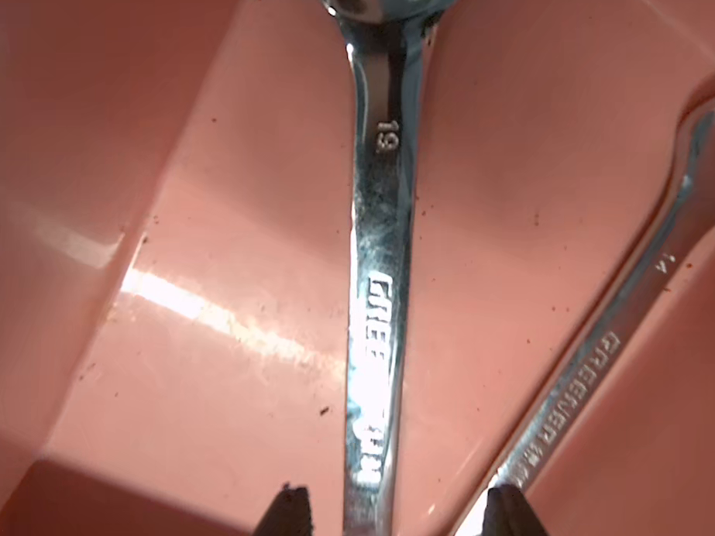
<question>How far is the spot at pixel x=537, y=387 from where the picture was taken?</question>
<answer>154 mm.</answer>
<question>At what distance from the camera does the spot at pixel x=206, y=378 appear?</question>
<answer>147 mm.</answer>
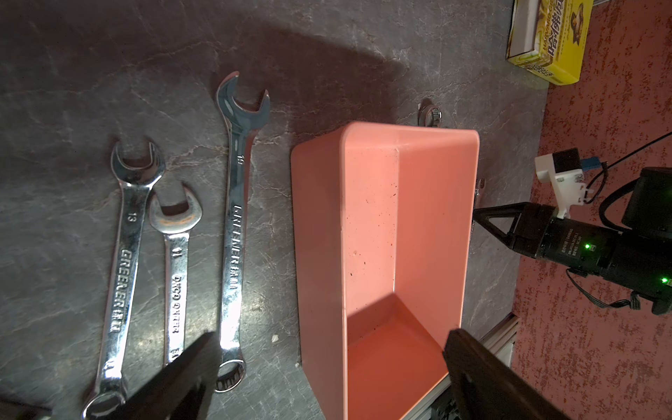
<question>How far is the spot at pixel x=571, y=252 from where the picture was taken?</question>
<answer>292 mm.</answer>
<question>At what distance from the camera does the spot at pixel x=462, y=105 appear?</question>
<answer>341 mm.</answer>
